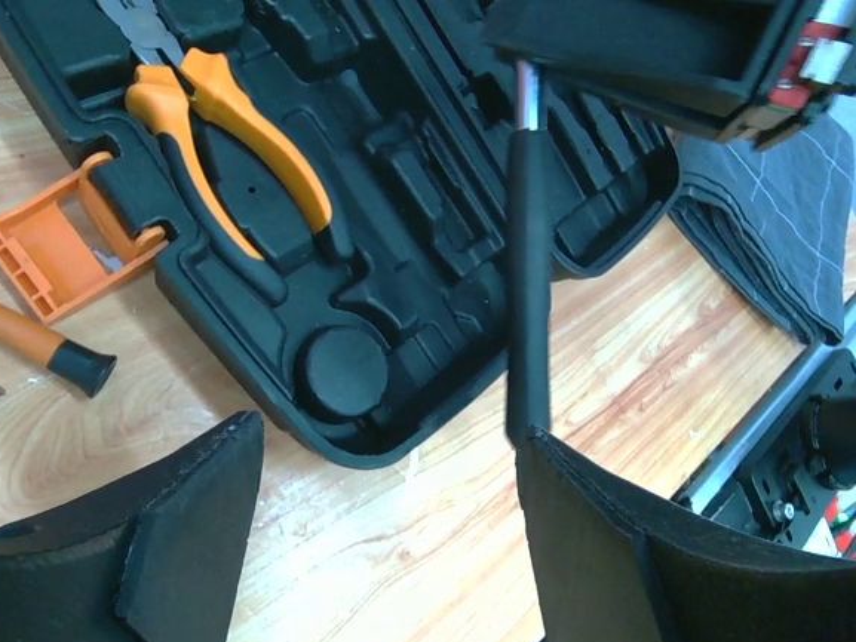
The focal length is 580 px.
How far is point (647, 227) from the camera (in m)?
0.315
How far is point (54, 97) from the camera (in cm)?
17.3
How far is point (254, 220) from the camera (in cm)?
21.1
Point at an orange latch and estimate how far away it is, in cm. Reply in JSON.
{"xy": [52, 263], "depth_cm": 18.8}
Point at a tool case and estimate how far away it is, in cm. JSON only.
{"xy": [389, 92], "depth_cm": 25.9}
